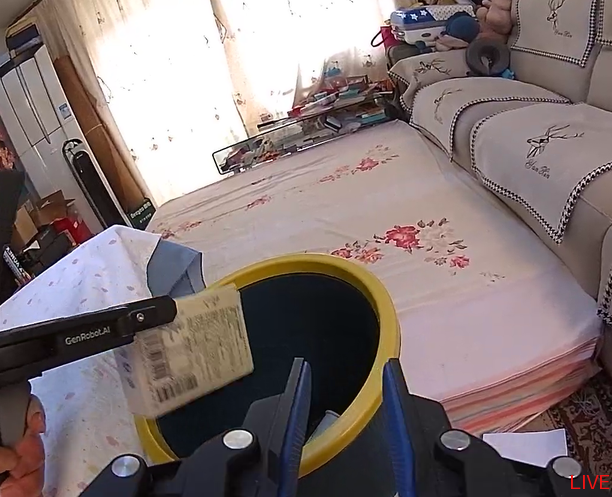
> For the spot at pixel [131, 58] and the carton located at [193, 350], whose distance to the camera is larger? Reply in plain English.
I think the spot at pixel [131, 58].
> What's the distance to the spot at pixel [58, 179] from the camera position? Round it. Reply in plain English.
It's 2.2 metres away.
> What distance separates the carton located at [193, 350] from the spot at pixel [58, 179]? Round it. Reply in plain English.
Close to 2.6 metres.
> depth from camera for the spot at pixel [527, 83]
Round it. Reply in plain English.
Maybe 1.4 metres.
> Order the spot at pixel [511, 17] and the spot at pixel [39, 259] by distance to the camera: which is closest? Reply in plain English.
The spot at pixel [511, 17] is closer to the camera.
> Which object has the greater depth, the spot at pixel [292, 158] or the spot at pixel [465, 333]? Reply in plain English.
the spot at pixel [292, 158]
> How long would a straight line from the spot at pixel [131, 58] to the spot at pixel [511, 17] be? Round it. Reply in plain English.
The distance is about 2.6 metres.
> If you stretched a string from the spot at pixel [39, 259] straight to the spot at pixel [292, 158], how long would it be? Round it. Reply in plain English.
The distance is about 1.7 metres.
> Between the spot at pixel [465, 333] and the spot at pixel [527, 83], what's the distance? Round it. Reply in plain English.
Best guess: 1.4 metres.
